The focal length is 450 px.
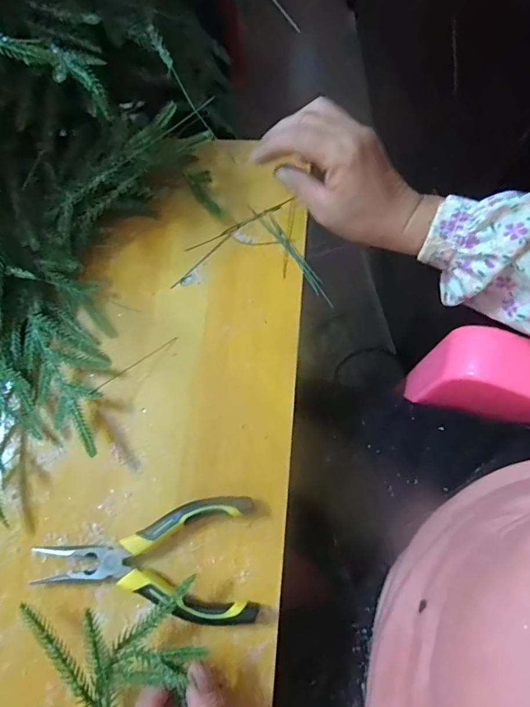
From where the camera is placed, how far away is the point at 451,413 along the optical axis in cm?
39.8

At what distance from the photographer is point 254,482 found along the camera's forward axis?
1.100 ft

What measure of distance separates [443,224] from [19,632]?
41.2cm

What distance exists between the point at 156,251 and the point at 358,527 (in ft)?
0.993

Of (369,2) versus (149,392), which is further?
(369,2)

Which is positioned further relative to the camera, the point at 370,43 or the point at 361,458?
the point at 370,43

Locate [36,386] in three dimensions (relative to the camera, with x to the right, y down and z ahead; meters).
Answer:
(-0.183, 0.027, 0.360)

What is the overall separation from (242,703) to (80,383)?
0.251 meters

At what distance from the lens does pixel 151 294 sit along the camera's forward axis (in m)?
0.393

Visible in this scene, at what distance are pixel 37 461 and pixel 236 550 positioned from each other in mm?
171

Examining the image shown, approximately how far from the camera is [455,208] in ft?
1.032

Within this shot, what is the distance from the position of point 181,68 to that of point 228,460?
36.5cm

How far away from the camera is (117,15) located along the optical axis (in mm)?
351

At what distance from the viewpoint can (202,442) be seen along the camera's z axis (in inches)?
13.73

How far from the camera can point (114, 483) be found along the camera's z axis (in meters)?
0.344

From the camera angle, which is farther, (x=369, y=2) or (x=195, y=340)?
(x=369, y=2)

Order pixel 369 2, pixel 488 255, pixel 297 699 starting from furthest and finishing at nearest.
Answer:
pixel 369 2, pixel 297 699, pixel 488 255

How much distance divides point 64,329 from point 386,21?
1232 mm

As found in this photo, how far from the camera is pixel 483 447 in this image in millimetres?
376

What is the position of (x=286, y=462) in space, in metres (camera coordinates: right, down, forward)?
(0.017, 0.083, 0.343)

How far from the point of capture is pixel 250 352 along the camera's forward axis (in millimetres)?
371

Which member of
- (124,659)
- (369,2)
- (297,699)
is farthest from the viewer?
(369,2)

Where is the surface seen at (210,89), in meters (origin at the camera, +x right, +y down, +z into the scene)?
(-0.056, -0.270, 0.461)
